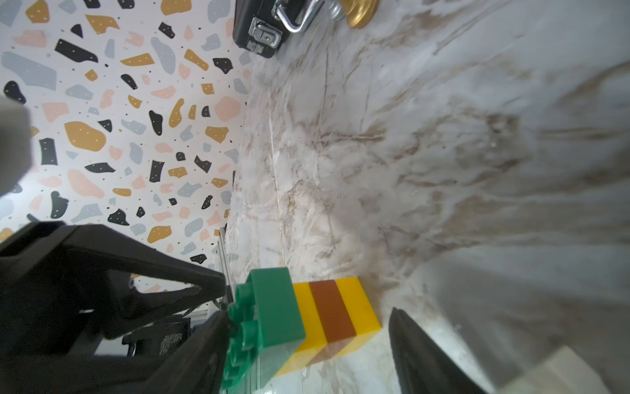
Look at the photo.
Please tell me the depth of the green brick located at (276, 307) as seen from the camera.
Around 96 mm.
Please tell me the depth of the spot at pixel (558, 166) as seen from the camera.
Around 74 mm.
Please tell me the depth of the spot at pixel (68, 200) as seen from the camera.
Around 492 mm.
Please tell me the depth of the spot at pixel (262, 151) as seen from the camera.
Around 360 mm.
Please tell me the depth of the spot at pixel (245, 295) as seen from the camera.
Around 102 mm.
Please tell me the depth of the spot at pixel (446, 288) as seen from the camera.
Around 100 mm.
